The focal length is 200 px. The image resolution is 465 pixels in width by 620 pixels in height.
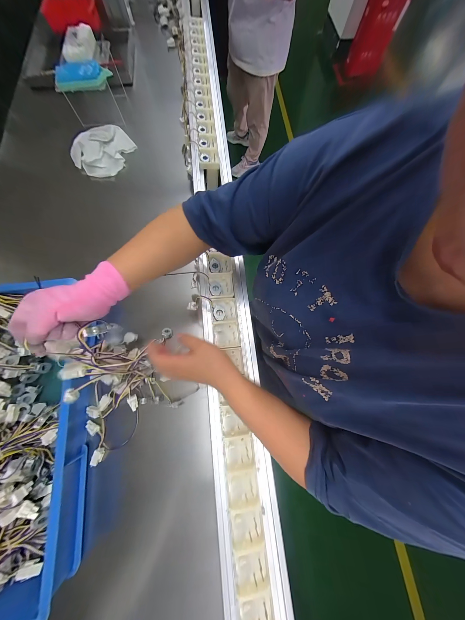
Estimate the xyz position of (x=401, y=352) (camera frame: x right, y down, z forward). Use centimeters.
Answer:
(14.4, 3.6, 16.7)

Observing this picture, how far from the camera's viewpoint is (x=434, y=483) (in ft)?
0.50

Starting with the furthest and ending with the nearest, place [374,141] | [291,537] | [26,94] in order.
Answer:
1. [291,537]
2. [26,94]
3. [374,141]

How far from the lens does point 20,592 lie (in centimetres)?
33.7

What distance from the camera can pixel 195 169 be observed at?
52.3 cm

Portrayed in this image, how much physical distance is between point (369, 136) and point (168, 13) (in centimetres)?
144.5

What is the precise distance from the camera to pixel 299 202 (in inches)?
7.99

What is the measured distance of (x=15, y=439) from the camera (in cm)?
36.4

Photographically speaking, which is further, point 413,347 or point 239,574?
point 239,574

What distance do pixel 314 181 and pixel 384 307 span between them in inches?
5.26

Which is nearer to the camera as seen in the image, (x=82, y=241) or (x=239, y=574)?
(x=239, y=574)

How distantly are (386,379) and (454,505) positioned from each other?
9.1 centimetres

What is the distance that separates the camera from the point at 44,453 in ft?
1.27

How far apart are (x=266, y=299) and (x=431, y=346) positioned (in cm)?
17.7

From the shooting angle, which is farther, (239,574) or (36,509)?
(36,509)

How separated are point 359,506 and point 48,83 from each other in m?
1.42

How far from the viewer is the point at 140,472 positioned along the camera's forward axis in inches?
27.62

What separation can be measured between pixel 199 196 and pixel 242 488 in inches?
18.72

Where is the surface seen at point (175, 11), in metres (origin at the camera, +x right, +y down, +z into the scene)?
(-0.252, -1.315, 0.866)

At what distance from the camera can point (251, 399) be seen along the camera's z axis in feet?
0.89

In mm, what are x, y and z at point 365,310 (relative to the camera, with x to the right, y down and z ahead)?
(132, 1, 196)

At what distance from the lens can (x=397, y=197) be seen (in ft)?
0.52

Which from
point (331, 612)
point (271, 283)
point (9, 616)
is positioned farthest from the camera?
point (331, 612)
